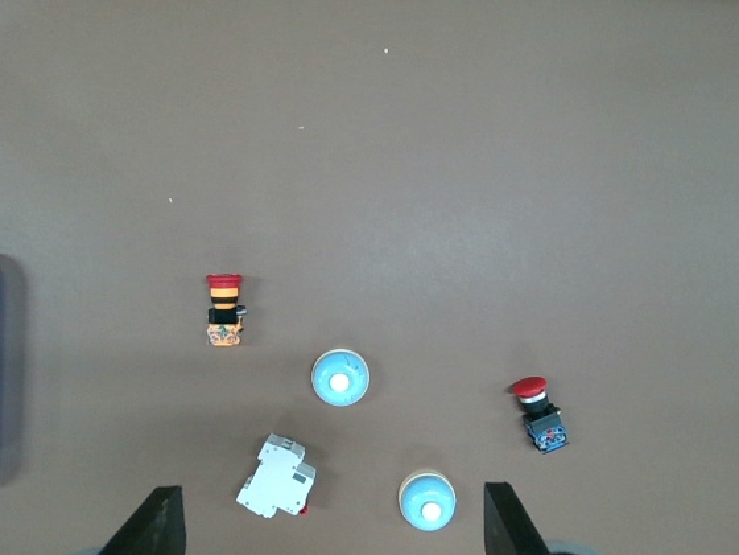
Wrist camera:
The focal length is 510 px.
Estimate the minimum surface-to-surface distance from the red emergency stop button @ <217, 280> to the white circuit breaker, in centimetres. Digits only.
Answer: 16
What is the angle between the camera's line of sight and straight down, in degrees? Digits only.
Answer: 1
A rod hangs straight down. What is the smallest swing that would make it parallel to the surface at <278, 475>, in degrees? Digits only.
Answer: 87
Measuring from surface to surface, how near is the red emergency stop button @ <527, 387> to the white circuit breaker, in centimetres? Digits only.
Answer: 23
